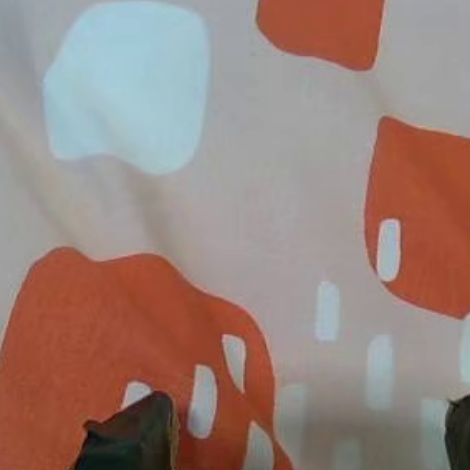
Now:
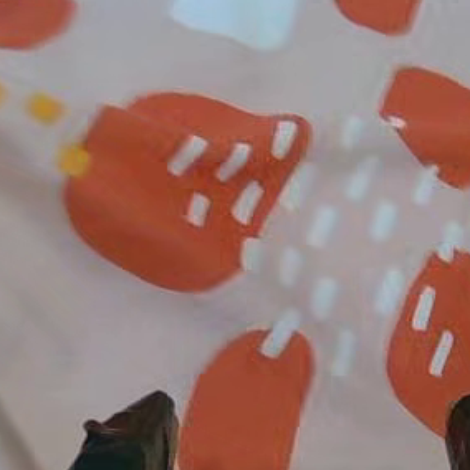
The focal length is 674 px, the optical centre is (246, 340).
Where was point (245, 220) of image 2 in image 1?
hidden
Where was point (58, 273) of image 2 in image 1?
out of view
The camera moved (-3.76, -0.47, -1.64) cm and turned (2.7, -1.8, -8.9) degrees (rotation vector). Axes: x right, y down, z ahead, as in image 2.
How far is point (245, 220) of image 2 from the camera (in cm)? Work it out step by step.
Same point in image 1: hidden, so can't triangulate
Depth by eye ≈ 20.3 cm
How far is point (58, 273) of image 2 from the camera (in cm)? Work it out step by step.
Same point in image 1: out of view, so can't triangulate
Depth by eye ≈ 18.1 cm
